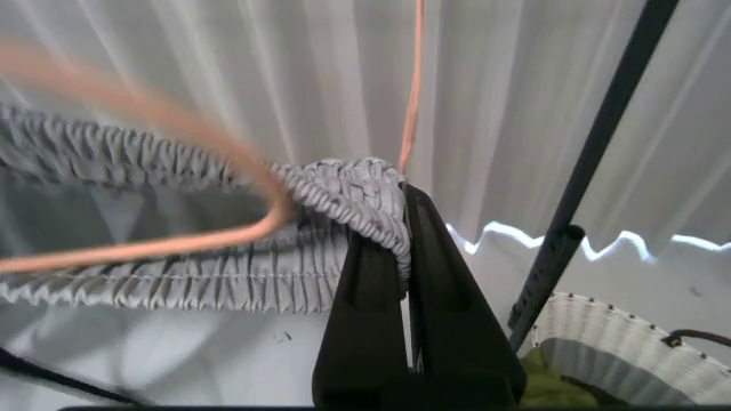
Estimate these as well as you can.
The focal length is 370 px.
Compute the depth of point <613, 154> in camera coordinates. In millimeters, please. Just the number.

1059

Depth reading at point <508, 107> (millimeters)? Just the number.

998

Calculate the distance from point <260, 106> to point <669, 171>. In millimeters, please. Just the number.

1213

